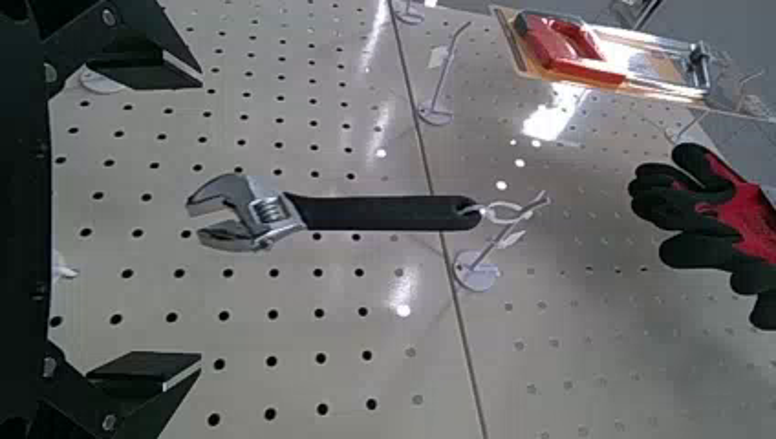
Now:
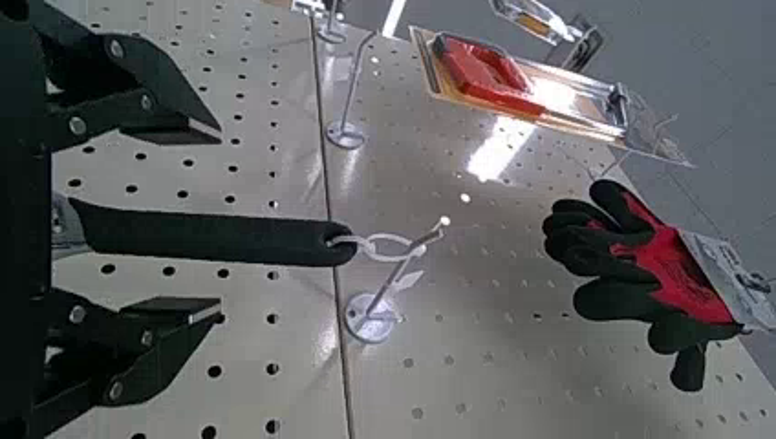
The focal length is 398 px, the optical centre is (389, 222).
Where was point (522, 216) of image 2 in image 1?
[600, 180]
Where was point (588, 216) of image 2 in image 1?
[672, 178]
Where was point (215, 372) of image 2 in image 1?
[363, 312]
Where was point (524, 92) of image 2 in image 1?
[604, 62]
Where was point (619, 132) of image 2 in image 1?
[701, 94]
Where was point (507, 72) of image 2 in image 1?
[587, 43]
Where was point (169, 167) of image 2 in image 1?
[300, 152]
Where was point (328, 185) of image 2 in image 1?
[426, 160]
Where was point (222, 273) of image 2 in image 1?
[355, 237]
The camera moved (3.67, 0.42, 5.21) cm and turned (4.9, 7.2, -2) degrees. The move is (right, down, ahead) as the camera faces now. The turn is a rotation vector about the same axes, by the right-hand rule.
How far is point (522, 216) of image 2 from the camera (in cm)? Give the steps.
Match in image 1: (600, 180)
Lens distortion: small
Corrected for the turn = (600, 180) rotated by (-4.9, -7.2, 2) degrees = (540, 222)
Shift in x = 540 − 522 = 18 px
Pixels from centre = 540 − 389 = 151 px
Depth = (focal length × move right − pixels from centre × move ahead) / shift = (398 × 3.67 − 151 × 5.21) / 18 = (1460.66 − 786.71) / 18 = 673.95 / 18 = 37.4 cm
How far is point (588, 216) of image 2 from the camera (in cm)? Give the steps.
Match in image 1: (672, 178)
Lens distortion: small
Corrected for the turn = (672, 178) rotated by (-4.9, -7.2, 2) degrees = (602, 223)
Shift in x = 602 − 588 = 14 px
Pixels from centre = 602 − 389 = 213 px
Depth = (focal length × move right − pixels from centre × move ahead) / shift = (398 × 3.67 − 213 × 5.21) / 14 = (1460.66 − 1109.73) / 14 = 350.93 / 14 = 25.1 cm
